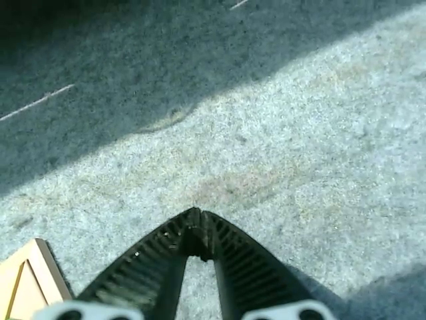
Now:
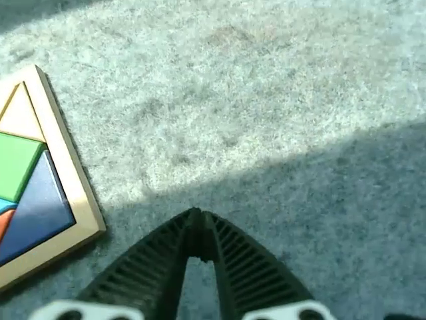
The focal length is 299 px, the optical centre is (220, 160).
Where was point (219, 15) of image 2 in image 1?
[203, 169]
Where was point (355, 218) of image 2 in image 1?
out of view
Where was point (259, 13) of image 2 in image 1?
[241, 164]
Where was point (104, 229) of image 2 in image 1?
out of view
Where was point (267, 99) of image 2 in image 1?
hidden
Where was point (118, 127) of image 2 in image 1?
hidden
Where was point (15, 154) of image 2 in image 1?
out of view
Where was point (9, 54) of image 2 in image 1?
[11, 224]
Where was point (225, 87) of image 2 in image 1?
hidden
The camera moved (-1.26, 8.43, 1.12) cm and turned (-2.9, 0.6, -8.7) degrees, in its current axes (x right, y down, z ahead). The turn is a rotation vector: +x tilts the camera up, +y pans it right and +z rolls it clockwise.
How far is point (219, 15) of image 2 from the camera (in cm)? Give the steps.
In image 1: (203, 169)
Lens distortion: small
Without the rotation = (203, 169) rotated by (2.9, -0.6, 8.7) degrees = (200, 151)
Shift in y = 151 - 15 = 136 px
Pixels from centre = 151 - 160 = -9 px
Depth = (focal length · move down - pixels from centre · move ahead) / shift = (299 · 8.43 - (-9) · 1.12) / 136 = (2520.57 - (-10.08)) / 136 = 2530.65 / 136 = 18.6 cm
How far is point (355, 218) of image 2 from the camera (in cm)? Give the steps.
In image 1: out of view, so can't triangulate
Depth ≈ 14.1 cm
